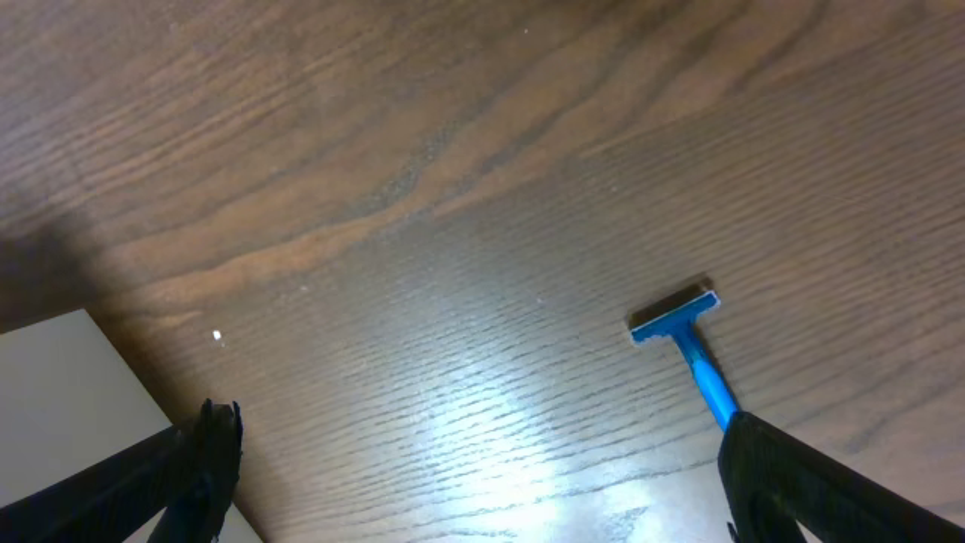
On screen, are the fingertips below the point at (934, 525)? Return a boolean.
False.
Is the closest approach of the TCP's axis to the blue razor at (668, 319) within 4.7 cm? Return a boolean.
False
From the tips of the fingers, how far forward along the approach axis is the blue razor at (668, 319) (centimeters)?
Approx. 12.6 cm.
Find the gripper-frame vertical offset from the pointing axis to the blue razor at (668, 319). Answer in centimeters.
4.4 cm down.
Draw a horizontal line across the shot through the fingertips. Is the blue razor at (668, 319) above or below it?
Above.
